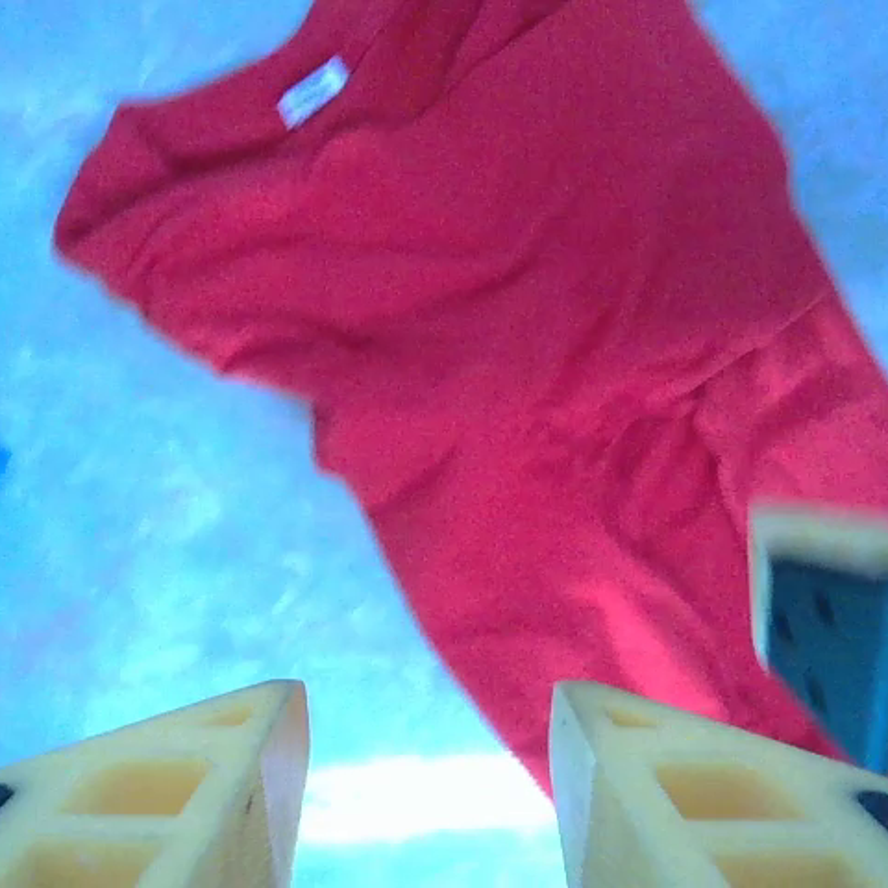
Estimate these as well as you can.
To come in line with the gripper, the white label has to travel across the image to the right.
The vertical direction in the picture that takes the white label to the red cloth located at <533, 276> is down.
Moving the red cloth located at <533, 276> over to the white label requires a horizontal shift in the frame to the left.
